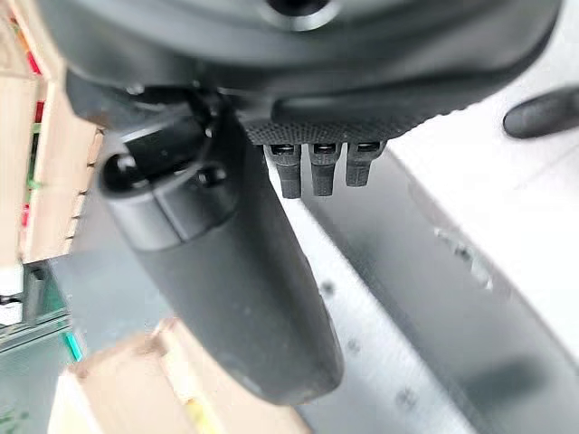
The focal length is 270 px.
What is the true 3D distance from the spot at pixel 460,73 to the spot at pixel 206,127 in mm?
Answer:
49
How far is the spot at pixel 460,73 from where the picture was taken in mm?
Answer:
49
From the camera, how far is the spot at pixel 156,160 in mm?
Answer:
58
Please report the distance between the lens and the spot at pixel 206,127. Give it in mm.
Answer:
57
